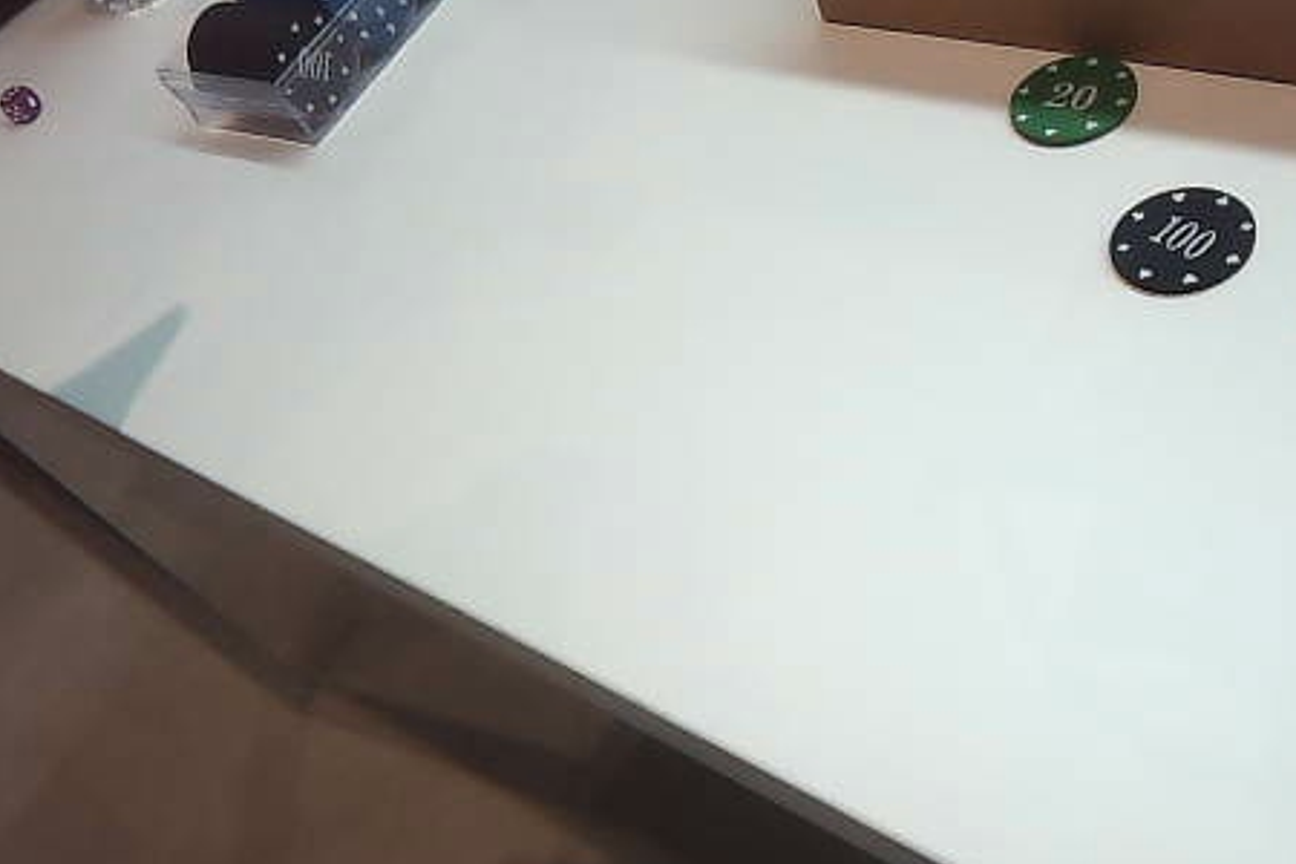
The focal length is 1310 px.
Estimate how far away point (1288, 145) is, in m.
0.373
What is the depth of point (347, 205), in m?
0.487
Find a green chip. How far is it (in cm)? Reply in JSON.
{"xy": [1072, 99], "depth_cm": 40.5}
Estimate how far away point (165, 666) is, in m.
1.342
